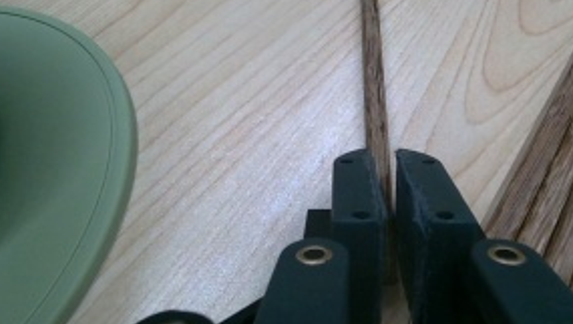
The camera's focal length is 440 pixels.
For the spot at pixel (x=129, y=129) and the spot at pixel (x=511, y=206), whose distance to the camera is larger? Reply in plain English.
The spot at pixel (x=129, y=129).
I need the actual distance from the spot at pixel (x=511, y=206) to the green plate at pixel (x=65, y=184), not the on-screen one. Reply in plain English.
I'd say 119 mm.
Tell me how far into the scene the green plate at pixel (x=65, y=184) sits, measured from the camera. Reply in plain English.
The green plate at pixel (x=65, y=184) sits about 126 mm away.
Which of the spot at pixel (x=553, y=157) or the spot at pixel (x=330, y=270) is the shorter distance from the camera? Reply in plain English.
The spot at pixel (x=330, y=270), it seems.
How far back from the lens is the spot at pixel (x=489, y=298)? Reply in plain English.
59 mm.
